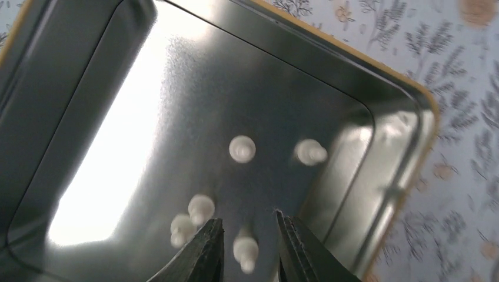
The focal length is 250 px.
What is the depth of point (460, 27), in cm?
17.4
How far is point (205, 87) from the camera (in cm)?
15.6
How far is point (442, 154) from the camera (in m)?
0.176
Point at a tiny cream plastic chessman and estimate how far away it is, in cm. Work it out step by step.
Pixel: (202, 204)
Opposite edges: (190, 216), (211, 199)
Apparent size = sqrt((211 - 190)**2 + (216 - 199)**2) = 27 px
Physical size ~ 1.6 cm
Distance from the camera = focal length * physical size / apparent size = 250 * 1.6 / 27 = 14.8 cm
